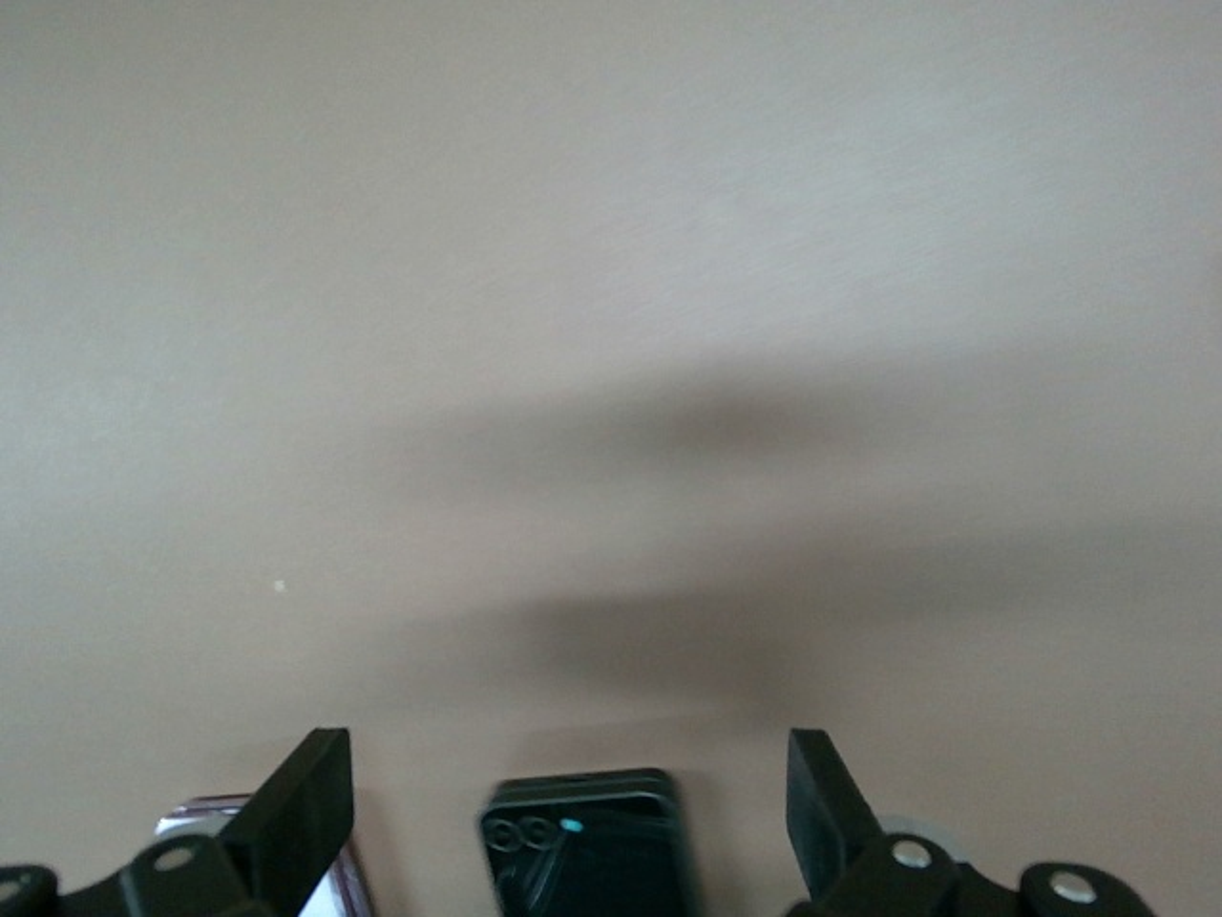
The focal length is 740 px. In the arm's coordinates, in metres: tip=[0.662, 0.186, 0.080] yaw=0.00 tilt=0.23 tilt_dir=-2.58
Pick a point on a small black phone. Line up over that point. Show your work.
Small black phone: at (579, 845)
Going straight down, the gripper lands at: (636, 598)
Offset right in the picture ≈ -0.018 m
Offset up in the picture ≈ -0.087 m
Picture right, in the arm's axes = (cos(yaw), sin(yaw)) = (cos(0.00), sin(0.00)) = (1.000, 0.000)
Picture up, in the arm's axes = (-sin(yaw), cos(yaw)) = (0.000, 1.000)
Move = offset right × picture right + offset up × picture up = -0.018 × (1.000, 0.000) + (-0.087) × (0.000, 1.000) = (-0.018, -0.087) m
New position = tip + move = (0.662, 0.186) + (-0.018, -0.087) = (0.644, 0.099) m
Length of the move = √((-0.018)² + (-0.087)²) = 0.089 m
Lined up before moving (within 0.02 m)? 0.089 ≥ 0.02, so no
